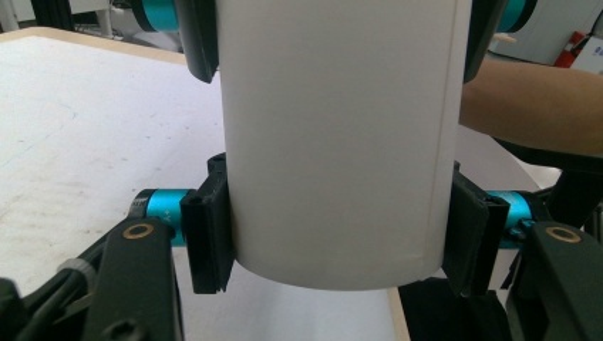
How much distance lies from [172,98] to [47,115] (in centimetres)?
12.9

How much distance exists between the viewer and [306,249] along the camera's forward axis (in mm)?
73

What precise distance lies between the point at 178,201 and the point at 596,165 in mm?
438

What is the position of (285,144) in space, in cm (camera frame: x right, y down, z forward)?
(-0.4, -0.6, 6.9)

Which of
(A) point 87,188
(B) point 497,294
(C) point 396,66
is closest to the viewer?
(C) point 396,66

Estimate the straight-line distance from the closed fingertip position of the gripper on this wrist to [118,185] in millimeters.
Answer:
204

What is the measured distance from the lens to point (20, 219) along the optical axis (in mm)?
202

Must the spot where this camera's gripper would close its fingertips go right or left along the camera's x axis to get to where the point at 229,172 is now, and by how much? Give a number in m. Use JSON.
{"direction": "left", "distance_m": 0.029}

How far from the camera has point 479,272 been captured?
0.077 meters

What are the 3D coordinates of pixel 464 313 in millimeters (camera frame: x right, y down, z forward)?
(179, 158, 337)

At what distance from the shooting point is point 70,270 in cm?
6.3

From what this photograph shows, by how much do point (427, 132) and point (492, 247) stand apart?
0.110 ft

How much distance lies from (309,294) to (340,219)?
146mm

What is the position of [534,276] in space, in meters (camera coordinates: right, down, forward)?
(0.049, 0.023, 0.065)

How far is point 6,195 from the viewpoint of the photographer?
216 millimetres

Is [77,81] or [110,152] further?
[77,81]

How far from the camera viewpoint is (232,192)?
0.082m

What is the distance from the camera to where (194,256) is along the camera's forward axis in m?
0.076

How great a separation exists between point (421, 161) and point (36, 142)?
0.327m

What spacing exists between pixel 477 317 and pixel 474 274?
0.325 m

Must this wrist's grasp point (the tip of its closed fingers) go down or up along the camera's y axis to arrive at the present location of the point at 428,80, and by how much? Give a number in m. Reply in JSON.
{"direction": "up", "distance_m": 0.027}

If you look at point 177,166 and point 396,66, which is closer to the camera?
point 396,66

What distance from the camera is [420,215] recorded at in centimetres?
7.3

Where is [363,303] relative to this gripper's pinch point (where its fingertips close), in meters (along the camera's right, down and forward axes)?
(0.031, 0.080, 0.088)

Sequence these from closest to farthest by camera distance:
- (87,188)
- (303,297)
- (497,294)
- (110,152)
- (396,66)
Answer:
1. (396,66)
2. (303,297)
3. (87,188)
4. (110,152)
5. (497,294)

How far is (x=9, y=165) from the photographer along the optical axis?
0.787 ft

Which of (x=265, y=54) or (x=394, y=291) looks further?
(x=394, y=291)
